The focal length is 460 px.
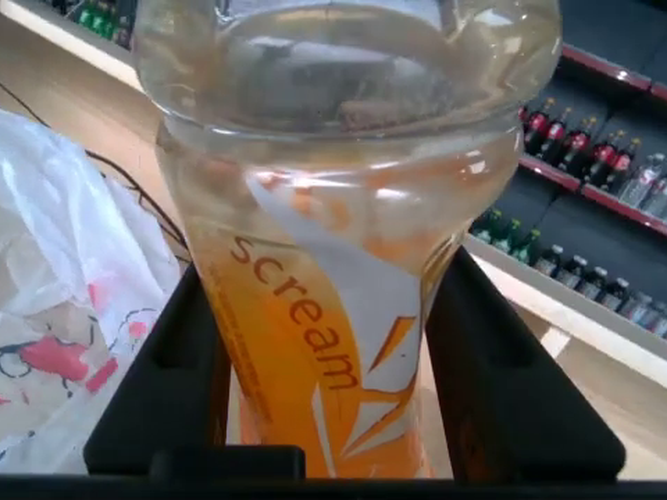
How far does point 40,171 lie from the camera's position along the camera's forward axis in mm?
298

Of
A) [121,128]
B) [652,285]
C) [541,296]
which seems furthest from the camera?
[652,285]

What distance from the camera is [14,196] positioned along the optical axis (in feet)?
0.922

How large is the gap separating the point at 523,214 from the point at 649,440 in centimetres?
166.2

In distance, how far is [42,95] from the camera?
0.610 m

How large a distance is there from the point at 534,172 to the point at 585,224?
0.291 m

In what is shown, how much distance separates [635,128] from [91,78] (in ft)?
7.057

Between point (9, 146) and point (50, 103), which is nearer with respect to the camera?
point (9, 146)

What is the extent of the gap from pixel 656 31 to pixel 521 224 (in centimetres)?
96.4

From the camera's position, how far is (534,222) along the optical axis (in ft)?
6.488

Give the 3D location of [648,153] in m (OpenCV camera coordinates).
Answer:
(1.301, -0.402, 1.993)

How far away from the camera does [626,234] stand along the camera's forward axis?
1913 mm

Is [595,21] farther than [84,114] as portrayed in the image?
Yes

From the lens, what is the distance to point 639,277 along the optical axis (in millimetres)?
1881

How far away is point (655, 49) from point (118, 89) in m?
2.191

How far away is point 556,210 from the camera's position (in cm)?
196.8

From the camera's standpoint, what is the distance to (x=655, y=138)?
1999 mm

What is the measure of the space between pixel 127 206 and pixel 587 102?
2.205m

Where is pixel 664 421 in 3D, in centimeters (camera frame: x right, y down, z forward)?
(29.4, 15.3, 43.0)

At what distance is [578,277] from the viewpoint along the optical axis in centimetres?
175.4

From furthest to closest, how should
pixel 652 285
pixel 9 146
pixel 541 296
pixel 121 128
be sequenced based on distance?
pixel 652 285 → pixel 121 128 → pixel 541 296 → pixel 9 146

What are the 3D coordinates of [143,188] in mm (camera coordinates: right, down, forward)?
(-254, -83, 588)

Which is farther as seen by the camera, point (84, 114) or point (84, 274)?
point (84, 114)
